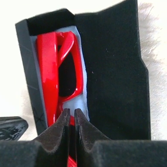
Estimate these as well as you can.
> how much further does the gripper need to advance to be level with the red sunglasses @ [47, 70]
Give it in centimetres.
Close to 2.5 cm.
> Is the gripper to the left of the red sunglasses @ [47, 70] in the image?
no
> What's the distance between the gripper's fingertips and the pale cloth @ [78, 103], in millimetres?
That's about 10 mm.
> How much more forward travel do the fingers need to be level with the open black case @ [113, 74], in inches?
About 0.6 in.
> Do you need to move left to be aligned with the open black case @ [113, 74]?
no
